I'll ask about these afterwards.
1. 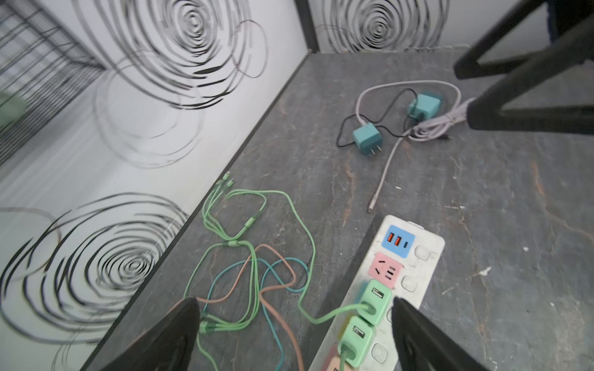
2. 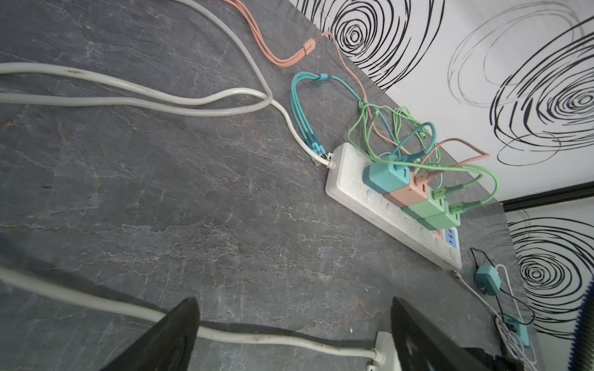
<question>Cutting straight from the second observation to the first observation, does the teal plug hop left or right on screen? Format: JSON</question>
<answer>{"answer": "left"}</answer>
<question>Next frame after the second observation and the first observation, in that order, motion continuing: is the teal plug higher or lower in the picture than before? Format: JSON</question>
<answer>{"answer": "higher"}</answer>
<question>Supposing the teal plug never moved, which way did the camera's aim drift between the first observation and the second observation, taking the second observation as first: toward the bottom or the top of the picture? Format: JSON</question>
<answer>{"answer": "the bottom"}</answer>
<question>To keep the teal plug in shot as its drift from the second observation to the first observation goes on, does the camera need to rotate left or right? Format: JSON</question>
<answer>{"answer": "left"}</answer>
